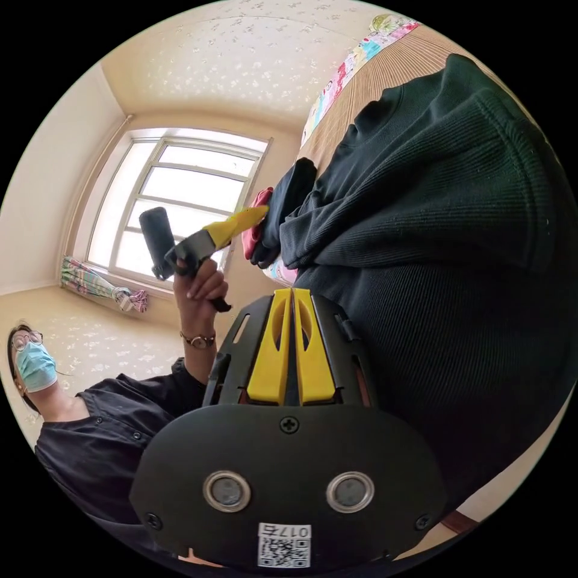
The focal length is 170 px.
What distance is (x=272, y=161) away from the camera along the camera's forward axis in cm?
133.6

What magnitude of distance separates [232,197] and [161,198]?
79.1 centimetres

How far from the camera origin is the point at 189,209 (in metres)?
1.402

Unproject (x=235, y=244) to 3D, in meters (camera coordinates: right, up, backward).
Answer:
(-0.473, 0.476, -1.429)

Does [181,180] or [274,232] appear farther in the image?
[181,180]

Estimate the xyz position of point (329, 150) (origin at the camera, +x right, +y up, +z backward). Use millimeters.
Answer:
(134, 463, -401)

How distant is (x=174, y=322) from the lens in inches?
53.20

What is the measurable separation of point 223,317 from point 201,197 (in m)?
1.251

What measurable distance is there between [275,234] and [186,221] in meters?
1.414

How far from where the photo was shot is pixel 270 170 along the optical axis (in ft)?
4.435

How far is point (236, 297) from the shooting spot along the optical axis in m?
1.497

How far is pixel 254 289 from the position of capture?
60.11 inches

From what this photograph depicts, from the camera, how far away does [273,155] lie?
4.346ft

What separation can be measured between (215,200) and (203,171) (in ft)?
1.312

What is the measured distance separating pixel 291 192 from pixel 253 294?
46.10 inches

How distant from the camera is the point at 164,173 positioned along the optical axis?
1243 millimetres

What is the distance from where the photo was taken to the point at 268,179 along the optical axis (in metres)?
1.363

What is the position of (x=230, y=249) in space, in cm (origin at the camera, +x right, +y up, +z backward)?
(-51.8, 42.8, -143.2)

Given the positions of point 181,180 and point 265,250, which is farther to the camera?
point 181,180

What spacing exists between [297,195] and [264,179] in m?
1.231
